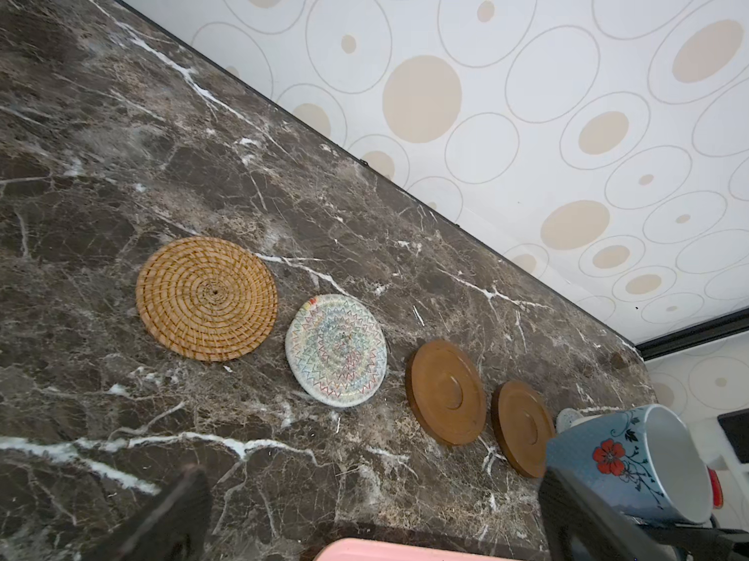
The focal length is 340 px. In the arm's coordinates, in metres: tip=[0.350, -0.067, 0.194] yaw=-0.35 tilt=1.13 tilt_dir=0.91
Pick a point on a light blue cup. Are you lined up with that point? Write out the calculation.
Light blue cup: at (628, 461)
Where the gripper would land if it went straight down: (222, 517)
Gap right in the image ≈ 0.264 m
Gap up in the image ≈ 0.033 m
Image right, in the arm's axes = (cos(yaw), sin(yaw)) = (cos(-0.35), sin(-0.35)) = (0.939, -0.343)
Image up, in the arm's axes = (-sin(yaw), cos(yaw)) = (0.343, 0.939)
Move = gap right · image right + gap up · image up = 0.264 · (0.939, -0.343) + 0.033 · (0.343, 0.939) = (0.259, -0.060) m
New position = tip + move = (0.350, -0.067) + (0.259, -0.060) = (0.609, -0.127) m
Length of the move = √(0.259² + (-0.060)²) = 0.266 m
Lined up (within 0.02 m)? 0.266 ≥ 0.02, so no
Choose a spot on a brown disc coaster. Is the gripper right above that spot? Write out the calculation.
Brown disc coaster: at (523, 429)
Where the gripper would land if it went straight down: (222, 517)
Gap right in the image ≈ 0.333 m
Gap up in the image ≈ 0.091 m
Image right, in the arm's axes = (cos(yaw), sin(yaw)) = (cos(-0.35), sin(-0.35)) = (0.939, -0.343)
Image up, in the arm's axes = (-sin(yaw), cos(yaw)) = (0.343, 0.939)
Move = gap right · image right + gap up · image up = 0.333 · (0.939, -0.343) + 0.091 · (0.343, 0.939) = (0.344, -0.029) m
New position = tip + move = (0.350, -0.067) + (0.344, -0.029) = (0.694, -0.096) m
Length of the move = √(0.344² + (-0.029)²) = 0.345 m
Lined up (within 0.02 m)? 0.345 ≥ 0.02, so no
